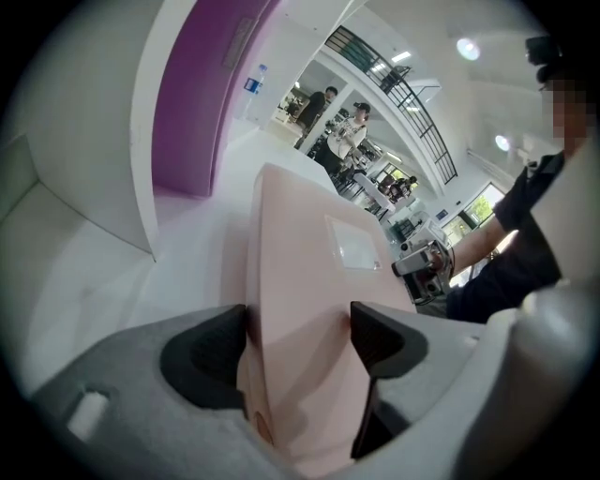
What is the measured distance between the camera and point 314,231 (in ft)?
0.379

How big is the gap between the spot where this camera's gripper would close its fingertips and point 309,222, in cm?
6.5

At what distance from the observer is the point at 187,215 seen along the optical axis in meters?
0.136

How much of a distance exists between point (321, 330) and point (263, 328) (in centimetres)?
4.0

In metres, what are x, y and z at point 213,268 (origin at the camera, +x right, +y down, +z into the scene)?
(-0.082, 0.031, 0.121)

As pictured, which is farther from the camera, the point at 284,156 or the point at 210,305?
the point at 284,156

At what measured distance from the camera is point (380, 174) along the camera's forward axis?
468.8 cm

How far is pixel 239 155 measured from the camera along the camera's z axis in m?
0.291

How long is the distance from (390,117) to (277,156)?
472.8 cm

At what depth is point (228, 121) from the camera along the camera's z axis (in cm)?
10.2

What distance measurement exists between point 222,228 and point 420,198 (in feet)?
19.769

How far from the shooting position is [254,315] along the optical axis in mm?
74

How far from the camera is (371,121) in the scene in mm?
3561

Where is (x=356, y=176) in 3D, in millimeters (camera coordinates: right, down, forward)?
(1429, -1498, 3261)

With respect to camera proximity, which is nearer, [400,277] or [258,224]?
[258,224]

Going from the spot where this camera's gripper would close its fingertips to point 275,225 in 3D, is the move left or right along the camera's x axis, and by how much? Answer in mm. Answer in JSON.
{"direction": "left", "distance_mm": 26}

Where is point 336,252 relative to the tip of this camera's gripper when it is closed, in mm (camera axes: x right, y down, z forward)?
(23, -40, 7)

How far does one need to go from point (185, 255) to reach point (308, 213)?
12.1cm

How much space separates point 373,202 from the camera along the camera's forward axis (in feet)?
11.948

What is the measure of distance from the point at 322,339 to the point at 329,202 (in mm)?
120

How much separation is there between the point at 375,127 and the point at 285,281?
5779 millimetres

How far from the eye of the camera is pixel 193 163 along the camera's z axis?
11.6 cm

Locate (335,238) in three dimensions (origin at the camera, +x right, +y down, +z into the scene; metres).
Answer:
(0.031, 0.002, 0.123)

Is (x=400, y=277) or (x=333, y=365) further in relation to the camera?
(x=400, y=277)

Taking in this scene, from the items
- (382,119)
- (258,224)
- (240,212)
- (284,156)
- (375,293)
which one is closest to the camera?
(258,224)

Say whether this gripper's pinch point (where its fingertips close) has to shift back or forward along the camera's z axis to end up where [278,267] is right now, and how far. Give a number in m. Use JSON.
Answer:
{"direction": "back", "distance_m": 0.020}

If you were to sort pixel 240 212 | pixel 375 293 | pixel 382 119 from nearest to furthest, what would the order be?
pixel 375 293
pixel 240 212
pixel 382 119
